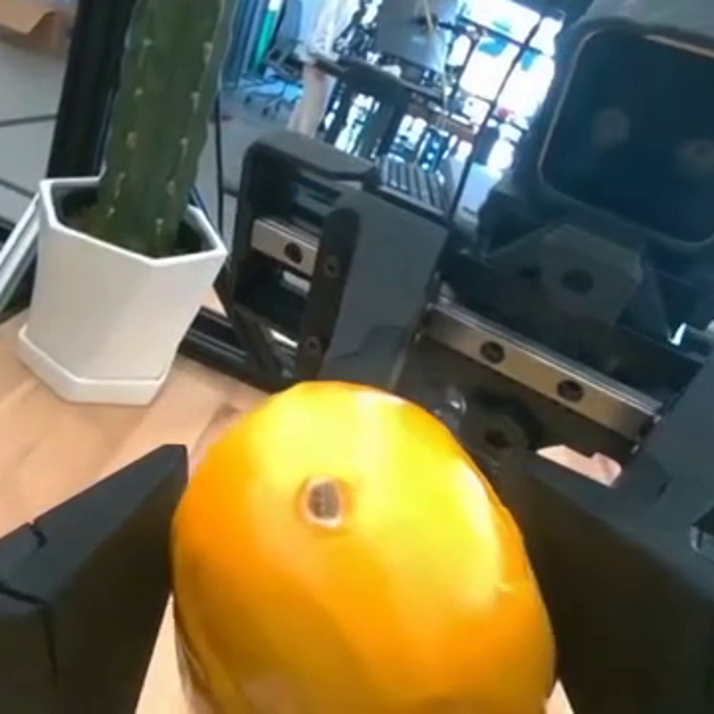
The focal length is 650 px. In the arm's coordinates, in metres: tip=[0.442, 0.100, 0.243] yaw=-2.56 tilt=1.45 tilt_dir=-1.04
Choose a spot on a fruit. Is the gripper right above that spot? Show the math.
Fruit: at (361, 605)
Going straight down, the gripper lands: below the picture
Gap right in the picture: about -0.008 m
Gap up in the picture: about -0.040 m (as if seen from straight overhead; perspective puts the point's pixel above the landing spot)
Picture right, in the arm's axes = (cos(yaw), sin(yaw)) = (cos(-2.56), sin(-2.56)) = (-0.836, -0.549)
Picture up, in the arm's axes = (-sin(yaw), cos(yaw)) = (0.549, -0.836)
Move = gap right * picture right + gap up * picture up = -0.008 * (-0.836, -0.549) + (-0.040) * (0.549, -0.836) = (-0.015, 0.038) m
Goal = tip + move = (0.442, 0.100) + (-0.015, 0.038) = (0.427, 0.138) m
Length of the move = sqrt((-0.015)^2 + 0.038^2) = 0.041 m
Lined up (within 0.02 m)? 0.041 >= 0.02, so no
